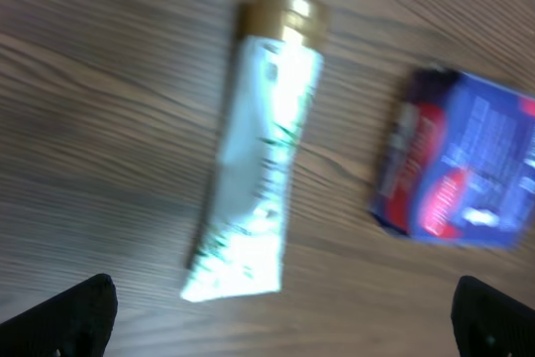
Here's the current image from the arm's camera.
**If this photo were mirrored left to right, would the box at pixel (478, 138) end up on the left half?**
Yes

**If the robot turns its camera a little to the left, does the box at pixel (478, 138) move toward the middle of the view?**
No

